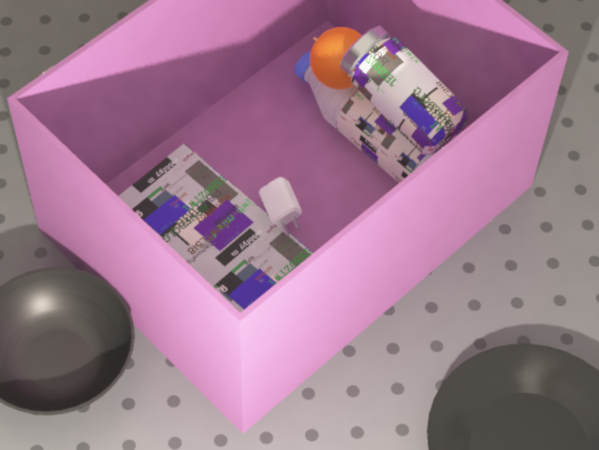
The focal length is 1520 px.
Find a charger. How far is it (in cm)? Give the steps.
Pixel: (281, 202)
Edges: (268, 213), (297, 201)
Apparent span = √((297 - 268)² + (213 - 201)²) = 31 px
True span ≈ 3.0 cm
Depth = focal length × true span / apparent span = 1520 × 3.0 / 31 = 147.1 cm
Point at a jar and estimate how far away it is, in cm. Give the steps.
Pixel: (403, 90)
Edges: (381, 112), (426, 67)
Apparent span = √((426 - 381)² + (112 - 67)²) = 64 px
True span ≈ 6.0 cm
Depth = focal length × true span / apparent span = 1520 × 6.0 / 64 = 142.5 cm
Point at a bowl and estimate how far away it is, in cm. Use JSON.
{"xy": [61, 340], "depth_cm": 144.1}
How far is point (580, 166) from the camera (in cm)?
156.3
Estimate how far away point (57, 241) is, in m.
1.483
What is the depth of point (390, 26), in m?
1.559
